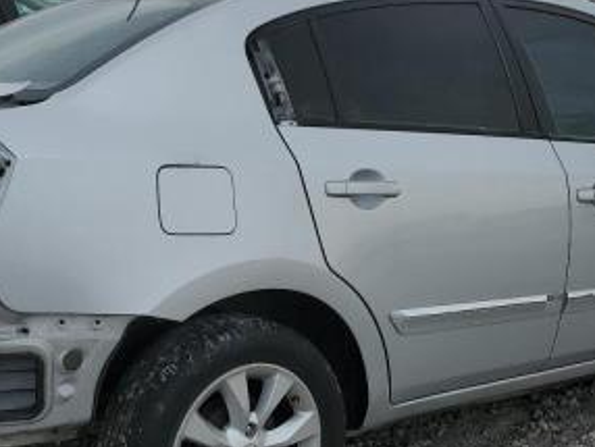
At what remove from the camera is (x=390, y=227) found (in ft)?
9.59

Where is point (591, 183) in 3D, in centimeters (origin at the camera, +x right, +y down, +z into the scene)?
(94, -12, 342)

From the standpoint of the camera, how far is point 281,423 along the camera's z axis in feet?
9.21

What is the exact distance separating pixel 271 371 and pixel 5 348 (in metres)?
0.67

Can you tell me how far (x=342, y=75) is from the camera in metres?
3.00

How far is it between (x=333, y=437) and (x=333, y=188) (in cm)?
66

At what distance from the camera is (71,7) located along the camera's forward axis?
3610mm

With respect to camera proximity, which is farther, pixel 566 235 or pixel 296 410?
pixel 566 235

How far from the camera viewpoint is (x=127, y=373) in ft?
8.42

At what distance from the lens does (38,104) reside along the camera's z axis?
2603 mm

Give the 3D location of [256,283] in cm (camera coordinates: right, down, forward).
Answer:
(-10, 15, 266)

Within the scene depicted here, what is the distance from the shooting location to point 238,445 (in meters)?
2.68

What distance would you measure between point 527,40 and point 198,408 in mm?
1676

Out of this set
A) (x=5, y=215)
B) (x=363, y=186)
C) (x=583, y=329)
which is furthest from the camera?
(x=583, y=329)

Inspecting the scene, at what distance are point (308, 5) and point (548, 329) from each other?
1265 mm

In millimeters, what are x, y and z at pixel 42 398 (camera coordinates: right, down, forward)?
(-588, 404, 2460)

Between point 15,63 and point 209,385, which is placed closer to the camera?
point 209,385

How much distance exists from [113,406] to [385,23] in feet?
4.52

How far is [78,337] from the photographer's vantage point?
246cm

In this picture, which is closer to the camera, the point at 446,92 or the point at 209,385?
the point at 209,385

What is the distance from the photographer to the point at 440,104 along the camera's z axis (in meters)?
3.18

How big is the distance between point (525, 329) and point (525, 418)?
0.74 meters

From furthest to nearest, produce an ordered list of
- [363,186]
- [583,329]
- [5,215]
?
1. [583,329]
2. [363,186]
3. [5,215]
